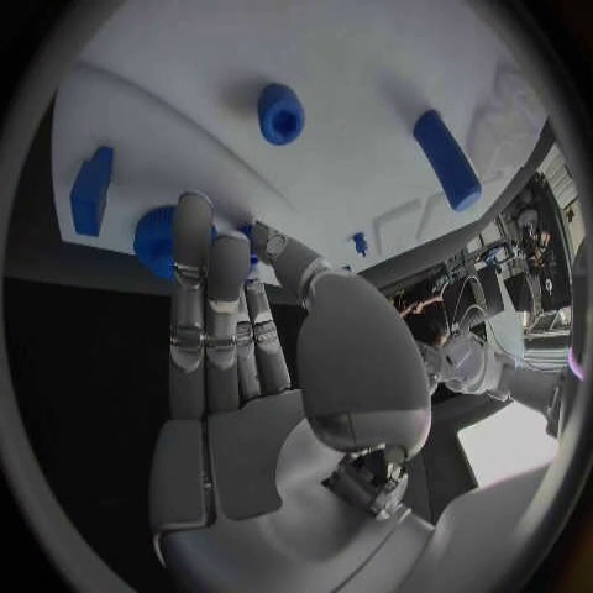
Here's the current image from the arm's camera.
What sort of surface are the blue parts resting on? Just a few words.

A smooth white tabletop

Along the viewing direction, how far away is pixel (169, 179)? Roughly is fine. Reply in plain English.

That's 64 millimeters.

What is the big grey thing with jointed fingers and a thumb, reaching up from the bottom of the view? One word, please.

Hand

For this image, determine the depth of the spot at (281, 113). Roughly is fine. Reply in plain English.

It's about 37 millimeters away.

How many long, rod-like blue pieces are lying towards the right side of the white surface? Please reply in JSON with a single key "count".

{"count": 1}

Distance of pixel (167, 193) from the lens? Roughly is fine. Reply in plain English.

It's 71 millimeters away.

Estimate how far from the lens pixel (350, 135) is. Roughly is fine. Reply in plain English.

About 62 millimeters.

